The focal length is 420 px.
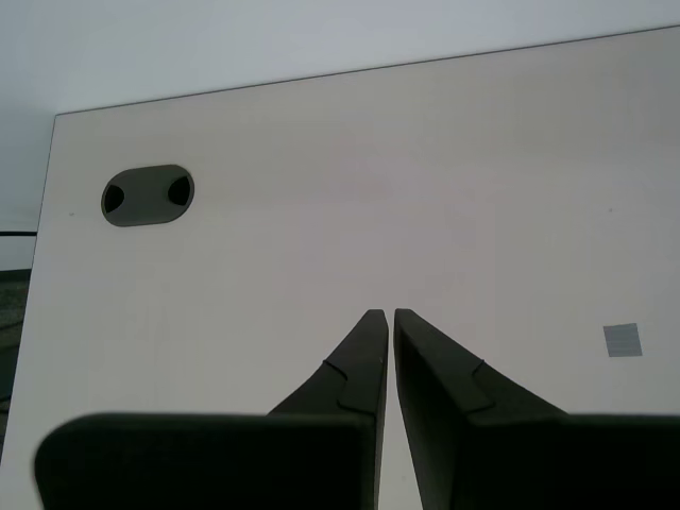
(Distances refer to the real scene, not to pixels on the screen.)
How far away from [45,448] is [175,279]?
37.5 centimetres

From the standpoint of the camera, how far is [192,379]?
35.8cm

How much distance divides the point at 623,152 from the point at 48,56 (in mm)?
490

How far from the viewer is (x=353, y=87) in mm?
403

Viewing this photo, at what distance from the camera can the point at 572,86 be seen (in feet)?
1.201

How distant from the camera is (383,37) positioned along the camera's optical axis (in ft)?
1.200

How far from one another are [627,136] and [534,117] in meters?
0.075

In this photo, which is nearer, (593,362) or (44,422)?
(593,362)

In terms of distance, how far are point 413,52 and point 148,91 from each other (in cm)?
26.2

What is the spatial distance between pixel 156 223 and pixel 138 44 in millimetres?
157

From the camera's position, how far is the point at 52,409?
1.227 feet

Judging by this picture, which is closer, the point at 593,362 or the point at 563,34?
the point at 593,362

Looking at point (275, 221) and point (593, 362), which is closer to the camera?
point (593, 362)

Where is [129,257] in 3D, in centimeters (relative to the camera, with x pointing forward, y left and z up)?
(39.9, 21.1, 0.1)

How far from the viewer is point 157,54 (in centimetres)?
35.9

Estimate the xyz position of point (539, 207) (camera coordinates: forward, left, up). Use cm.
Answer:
(34.3, -15.8, 4.2)

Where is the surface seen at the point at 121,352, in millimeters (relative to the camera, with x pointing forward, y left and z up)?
(376, 206, -85)

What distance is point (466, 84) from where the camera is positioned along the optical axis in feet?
1.262

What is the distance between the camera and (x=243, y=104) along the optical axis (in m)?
0.416

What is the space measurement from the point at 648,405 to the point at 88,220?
51.3 centimetres

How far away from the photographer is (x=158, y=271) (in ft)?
1.278
